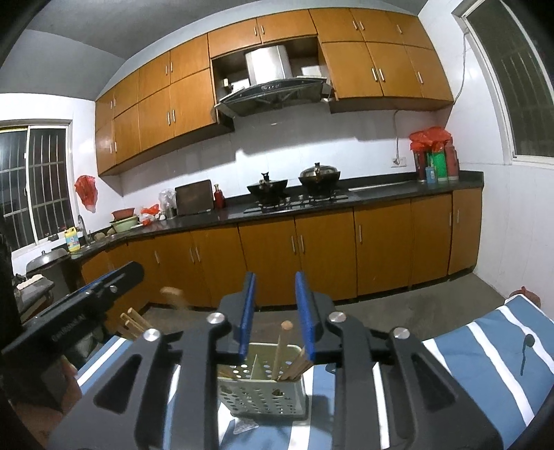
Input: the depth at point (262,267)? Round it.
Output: 147 centimetres
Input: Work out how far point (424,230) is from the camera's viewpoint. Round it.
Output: 124 centimetres
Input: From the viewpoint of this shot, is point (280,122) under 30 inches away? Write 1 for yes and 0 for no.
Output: 0
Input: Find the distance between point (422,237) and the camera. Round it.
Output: 125 centimetres
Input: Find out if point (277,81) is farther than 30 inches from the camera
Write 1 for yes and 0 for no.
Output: 1
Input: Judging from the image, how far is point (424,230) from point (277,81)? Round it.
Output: 147 centimetres
